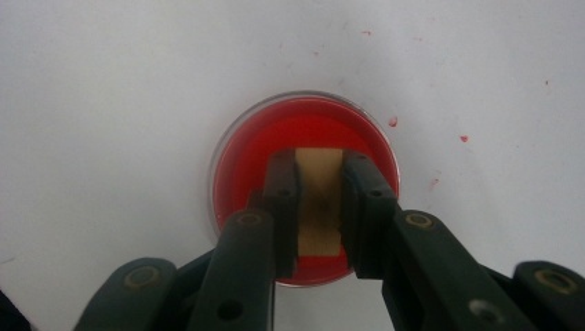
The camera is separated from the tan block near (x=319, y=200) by 4 inches.
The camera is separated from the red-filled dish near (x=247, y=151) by 5 inches.
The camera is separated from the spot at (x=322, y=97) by 5 inches.
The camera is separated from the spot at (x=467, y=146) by 6 inches.
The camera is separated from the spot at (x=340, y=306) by 6 inches.
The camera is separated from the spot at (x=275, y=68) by 5 inches.
